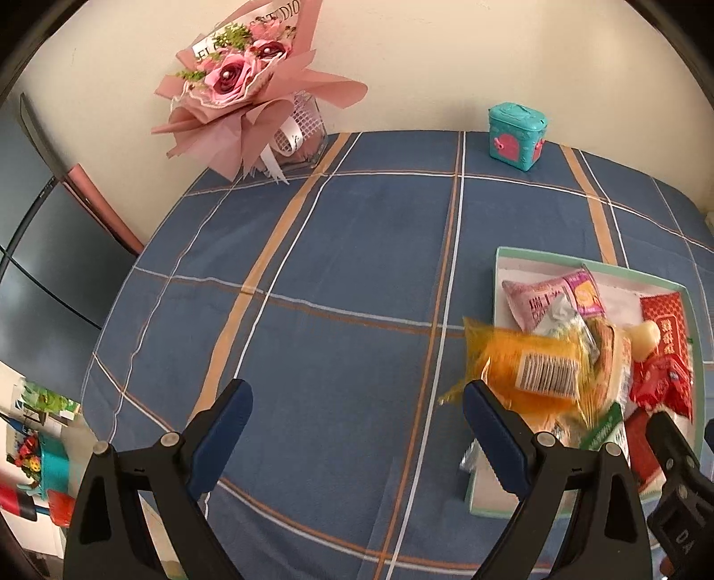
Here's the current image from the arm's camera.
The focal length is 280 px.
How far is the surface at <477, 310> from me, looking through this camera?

24 centimetres.

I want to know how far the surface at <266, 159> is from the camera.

36 centimetres.

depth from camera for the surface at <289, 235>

35 centimetres.

